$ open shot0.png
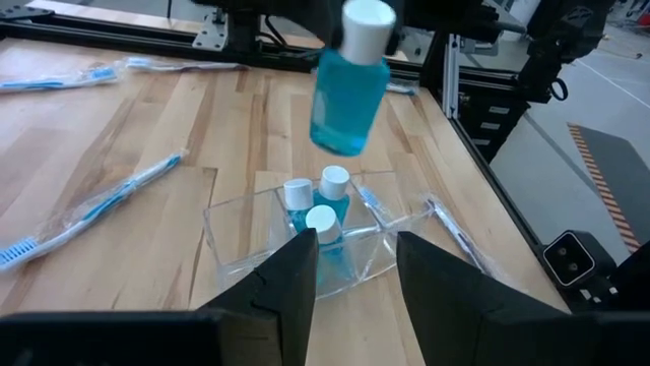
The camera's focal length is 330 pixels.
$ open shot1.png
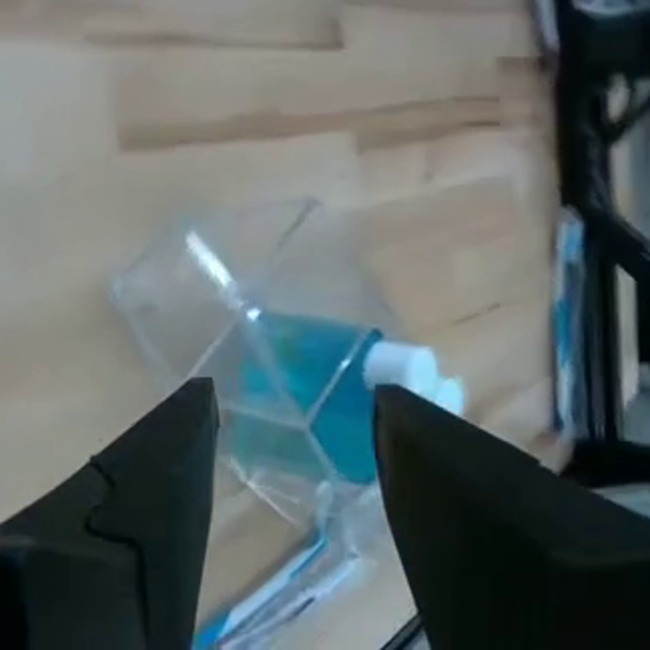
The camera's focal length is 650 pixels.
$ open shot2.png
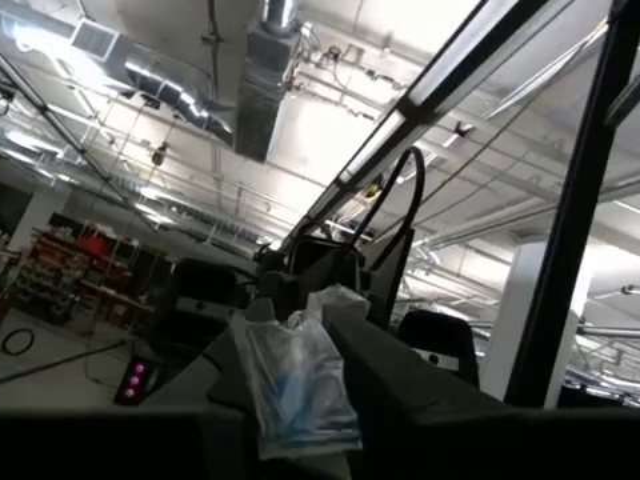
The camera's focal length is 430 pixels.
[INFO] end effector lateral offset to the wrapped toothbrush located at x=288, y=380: left 0.5 centimeters
